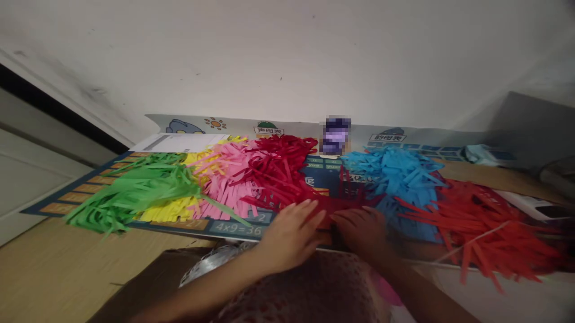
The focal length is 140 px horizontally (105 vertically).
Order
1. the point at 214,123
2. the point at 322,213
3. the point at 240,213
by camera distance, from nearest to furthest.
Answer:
the point at 322,213, the point at 240,213, the point at 214,123

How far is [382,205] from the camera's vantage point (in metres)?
0.387

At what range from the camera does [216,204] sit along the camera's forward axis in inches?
15.03

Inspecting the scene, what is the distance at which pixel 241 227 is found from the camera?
345 millimetres

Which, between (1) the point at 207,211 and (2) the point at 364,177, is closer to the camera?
(1) the point at 207,211

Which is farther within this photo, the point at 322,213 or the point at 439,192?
the point at 439,192

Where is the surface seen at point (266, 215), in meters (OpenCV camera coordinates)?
(-0.064, 0.189, 0.370)

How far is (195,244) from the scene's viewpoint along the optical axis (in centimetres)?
96.1

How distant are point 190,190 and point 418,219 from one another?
1.938 feet

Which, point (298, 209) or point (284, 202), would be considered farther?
point (284, 202)

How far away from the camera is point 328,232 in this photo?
0.347 metres

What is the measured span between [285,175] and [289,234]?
220 millimetres

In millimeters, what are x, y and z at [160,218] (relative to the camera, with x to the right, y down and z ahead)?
(-327, 190, 356)

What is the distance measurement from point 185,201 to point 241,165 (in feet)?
0.641

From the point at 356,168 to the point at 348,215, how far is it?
274 millimetres

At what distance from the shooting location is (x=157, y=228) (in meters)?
0.347

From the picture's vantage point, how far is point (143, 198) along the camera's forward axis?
1.157 feet

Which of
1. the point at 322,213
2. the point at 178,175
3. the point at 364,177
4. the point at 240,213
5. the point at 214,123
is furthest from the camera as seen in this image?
the point at 214,123

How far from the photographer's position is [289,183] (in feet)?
1.399

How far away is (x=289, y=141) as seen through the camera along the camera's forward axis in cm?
55.8

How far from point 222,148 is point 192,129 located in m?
0.308

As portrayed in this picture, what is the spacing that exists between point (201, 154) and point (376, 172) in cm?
61.2

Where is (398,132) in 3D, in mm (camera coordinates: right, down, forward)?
(420, -148, 553)
